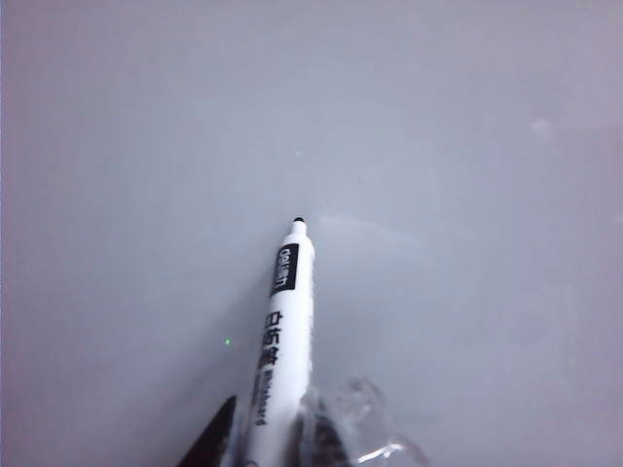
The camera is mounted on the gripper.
Looking at this photo, what's the depth of the spot at [353, 160]? Answer: about 186mm
What distance separates the spot at [454, 372] from the camera? Answer: about 185mm
Which is at a greater distance from the camera, the board seen at [437, 145] or the marker pen seen at [282, 341]? Answer: the board
